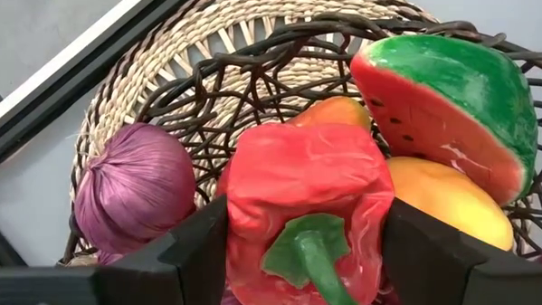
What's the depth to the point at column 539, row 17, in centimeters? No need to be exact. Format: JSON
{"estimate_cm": 21}
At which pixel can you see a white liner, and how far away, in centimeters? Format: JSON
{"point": null, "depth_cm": null}
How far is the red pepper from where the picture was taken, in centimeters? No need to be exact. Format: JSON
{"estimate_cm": 9}
